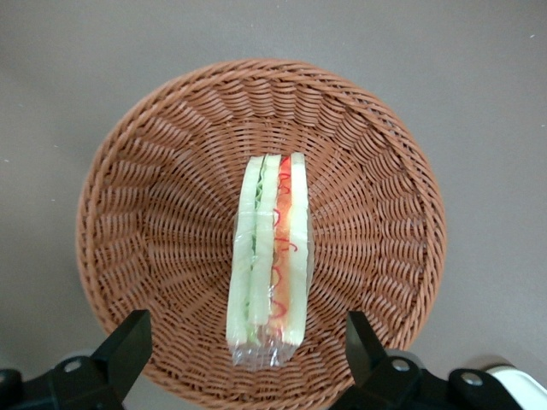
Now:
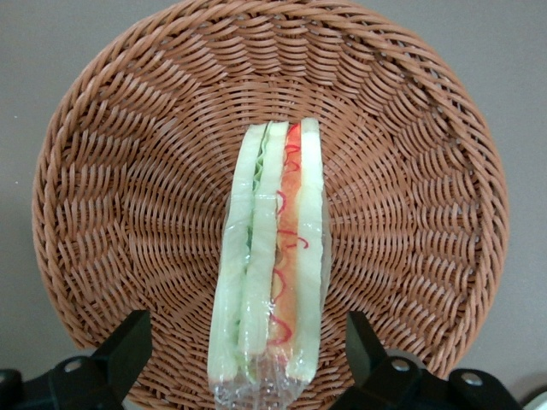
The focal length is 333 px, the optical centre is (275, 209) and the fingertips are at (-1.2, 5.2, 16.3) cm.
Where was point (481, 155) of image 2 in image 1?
[424, 182]
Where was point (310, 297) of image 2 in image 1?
[299, 285]
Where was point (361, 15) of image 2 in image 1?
[335, 81]
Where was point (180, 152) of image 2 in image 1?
[194, 177]
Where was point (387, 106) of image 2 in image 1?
[356, 143]
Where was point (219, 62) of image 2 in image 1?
[227, 108]
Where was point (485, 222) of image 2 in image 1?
[429, 232]
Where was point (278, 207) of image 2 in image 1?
[274, 221]
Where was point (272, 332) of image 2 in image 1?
[272, 309]
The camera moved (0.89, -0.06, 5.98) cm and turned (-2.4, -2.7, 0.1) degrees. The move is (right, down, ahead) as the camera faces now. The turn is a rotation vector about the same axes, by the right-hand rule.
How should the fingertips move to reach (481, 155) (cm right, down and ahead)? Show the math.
Same point in image 1: (424, 182)
Lens distortion: small
With the camera's turn undone = (424, 182) rotated by (2.4, 2.7, -0.1) degrees = (444, 167)
Disparity in x = 444 - 481 = -37 px
Pixels from centre = 444 - 275 = 169 px
Depth = (focal length · move right - pixels from centre · move ahead) / disparity = (333 · 0.89 - 169 · 5.98) / (-37) = (296.37 - 1010.62) / (-37) = -714.25 / (-37) = 19.3 cm
Right of the camera ≈ 12.1 cm
Down from the camera ≈ -3.2 cm
From the fingertips = (right, down, depth) - fingertips = (12.1, -3.2, 19.3) - (-1.2, 5.2, 16.3) = (13.3, -8.4, 3.0) cm
Between the fingers? no
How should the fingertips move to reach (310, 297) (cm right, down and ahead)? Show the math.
Same point in image 1: (299, 285)
Lens distortion: small
With the camera's turn undone = (299, 285) rotated by (2.4, 2.7, -0.1) degrees = (315, 271)
Disparity in y = 271 - 297 = -26 px
Pixels from centre = 271 - 209 = 62 px
Depth = (focal length · move down - pixels from centre · move ahead) / disparity = (333 · (-0.06) - 62 · 5.98) / (-26) = (-19.98 - 370.76) / (-26) = -390.74 / (-26) = 15.0 cm
Right of the camera = (x - centre x) · depth / focal length = (310 - 275) · 15.0 / 333 = 1.6 cm
Down from the camera = (y - centre y) · depth / focal length = (297 - 209) · 15.0 / 333 = 4.0 cm
From the fingertips = (right, down, depth) - fingertips = (1.6, 4.0, 15.0) - (-1.2, 5.2, 16.3) = (2.8, -1.2, -1.3) cm
Between the fingers? maybe
